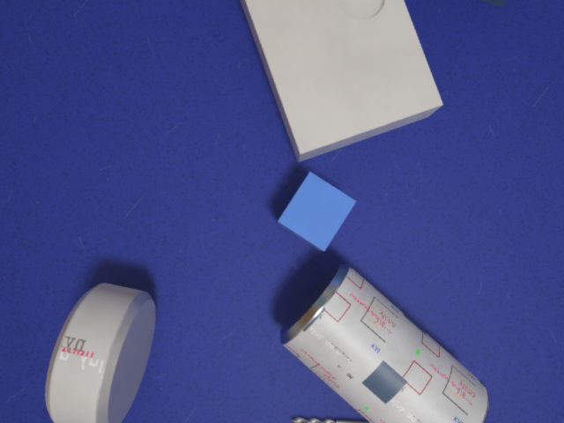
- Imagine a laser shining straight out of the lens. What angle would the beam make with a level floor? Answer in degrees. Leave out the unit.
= 87
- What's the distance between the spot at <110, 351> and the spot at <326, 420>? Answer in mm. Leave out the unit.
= 162
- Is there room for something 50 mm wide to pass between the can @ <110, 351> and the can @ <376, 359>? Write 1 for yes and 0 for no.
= 1
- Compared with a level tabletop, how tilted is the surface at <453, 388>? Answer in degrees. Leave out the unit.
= 33
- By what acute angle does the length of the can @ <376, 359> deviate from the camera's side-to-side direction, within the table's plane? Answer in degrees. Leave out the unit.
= 41
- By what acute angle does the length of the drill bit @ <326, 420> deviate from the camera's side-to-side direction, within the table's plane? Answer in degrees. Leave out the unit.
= 3
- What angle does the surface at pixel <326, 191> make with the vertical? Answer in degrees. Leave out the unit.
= 90
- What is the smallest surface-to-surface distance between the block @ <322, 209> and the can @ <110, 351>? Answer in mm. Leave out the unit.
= 95
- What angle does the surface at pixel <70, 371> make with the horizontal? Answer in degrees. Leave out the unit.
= 0
